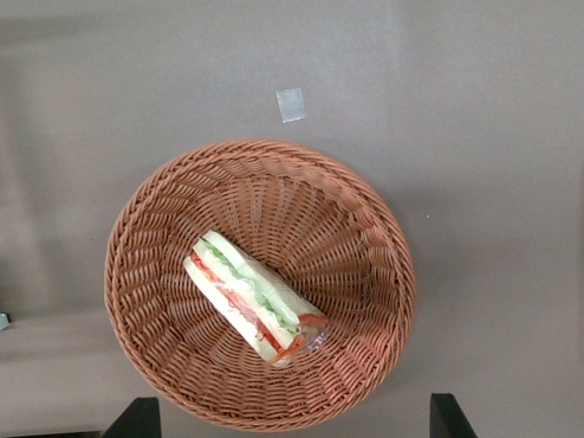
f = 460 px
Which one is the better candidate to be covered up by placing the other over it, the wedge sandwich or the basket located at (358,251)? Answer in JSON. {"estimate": "the wedge sandwich"}
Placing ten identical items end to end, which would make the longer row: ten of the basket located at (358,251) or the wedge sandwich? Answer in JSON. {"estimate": "the basket"}
